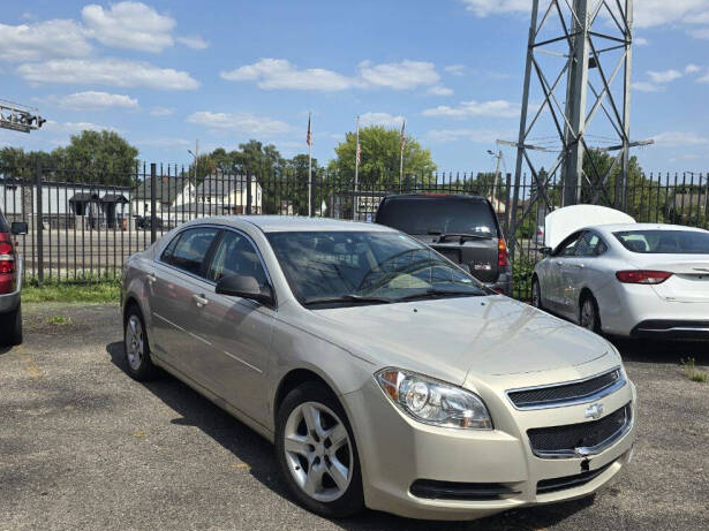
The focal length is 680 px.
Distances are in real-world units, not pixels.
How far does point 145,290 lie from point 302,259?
1972 mm

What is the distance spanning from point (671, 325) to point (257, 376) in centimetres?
459

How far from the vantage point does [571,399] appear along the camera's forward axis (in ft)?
10.2

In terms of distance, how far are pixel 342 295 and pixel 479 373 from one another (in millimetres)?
1171

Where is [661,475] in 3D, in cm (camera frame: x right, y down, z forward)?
(180, 123, 402)

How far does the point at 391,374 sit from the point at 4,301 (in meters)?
4.72

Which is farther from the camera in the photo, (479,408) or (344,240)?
(344,240)

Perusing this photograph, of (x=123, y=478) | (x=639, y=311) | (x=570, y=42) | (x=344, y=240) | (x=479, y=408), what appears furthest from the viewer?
(x=570, y=42)

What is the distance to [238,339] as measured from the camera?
414cm

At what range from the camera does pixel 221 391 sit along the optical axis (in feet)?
14.3

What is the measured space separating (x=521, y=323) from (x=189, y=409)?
2.63m

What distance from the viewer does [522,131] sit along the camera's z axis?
15.6 meters

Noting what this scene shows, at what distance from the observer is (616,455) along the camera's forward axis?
3310 mm

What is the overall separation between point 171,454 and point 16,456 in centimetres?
90

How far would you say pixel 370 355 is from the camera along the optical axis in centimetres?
317

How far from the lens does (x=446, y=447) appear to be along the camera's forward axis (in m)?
2.92

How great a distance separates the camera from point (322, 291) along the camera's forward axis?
3976mm

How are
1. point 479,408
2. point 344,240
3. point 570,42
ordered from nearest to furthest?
point 479,408
point 344,240
point 570,42

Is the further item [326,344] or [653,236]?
[653,236]

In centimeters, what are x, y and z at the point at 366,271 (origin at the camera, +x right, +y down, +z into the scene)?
(7, 4, 434)

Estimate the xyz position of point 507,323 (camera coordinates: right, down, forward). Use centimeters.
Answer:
(86, 32, 383)

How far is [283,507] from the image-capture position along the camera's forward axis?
347 centimetres

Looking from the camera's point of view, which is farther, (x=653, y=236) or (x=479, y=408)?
(x=653, y=236)
